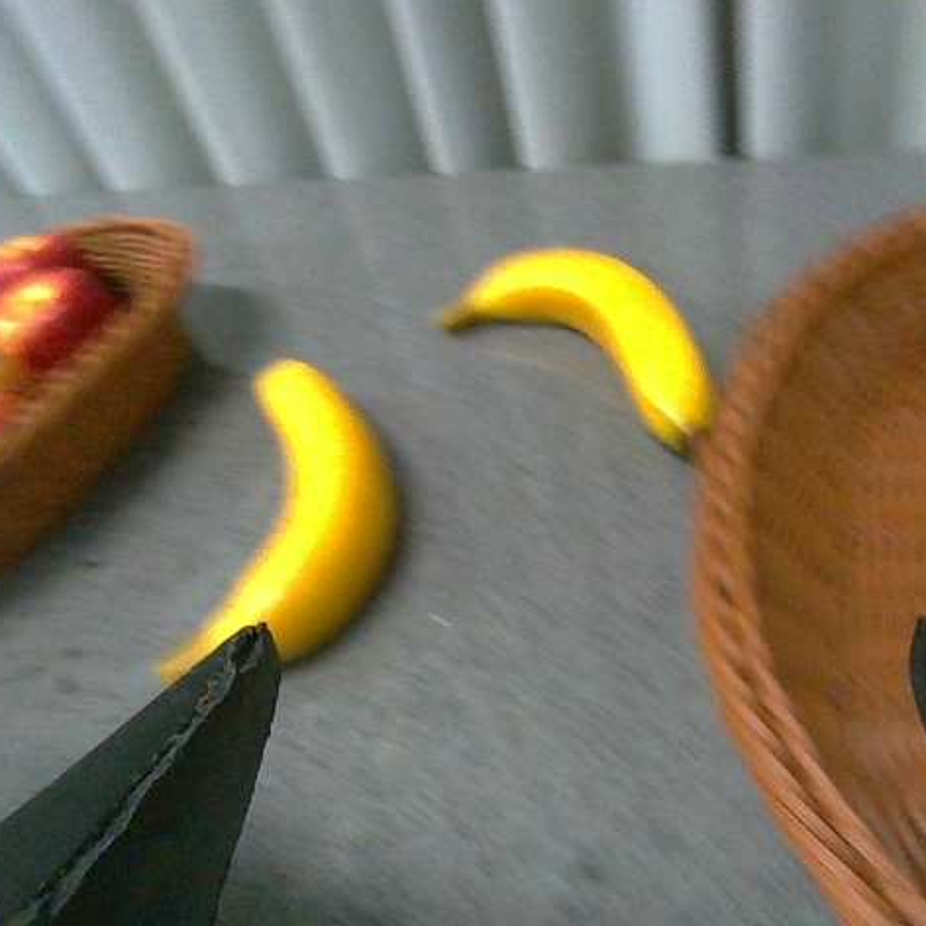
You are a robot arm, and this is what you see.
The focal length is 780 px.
Prompt: To grab the wicker basket located at (895,475), do I steer left or right?
A. left
B. right
Response: B. right

Prompt: To grab the apple located at (46,312), do I steer left or right?
A. left
B. right
Response: A. left

Prompt: How far ahead along the tool axis is the apple located at (46,312) from the TCP?
A. 16 centimetres
B. 32 centimetres
Response: B. 32 centimetres

